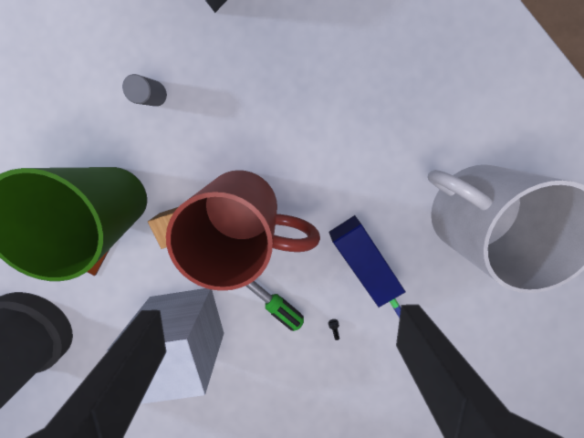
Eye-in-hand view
Q: What distance is the cup at (62, 221) from the camera at (mm)? Roughly is fine. Leave out the unit.
A: 244
Q: Does point (434, 279) fall at a range of less than 400 mm from the camera? Yes or no?
A: Yes
Q: What's the distance to the mug at (231, 232) from the camera position (mm)? Roughly is fine. Leave out the unit.
A: 286
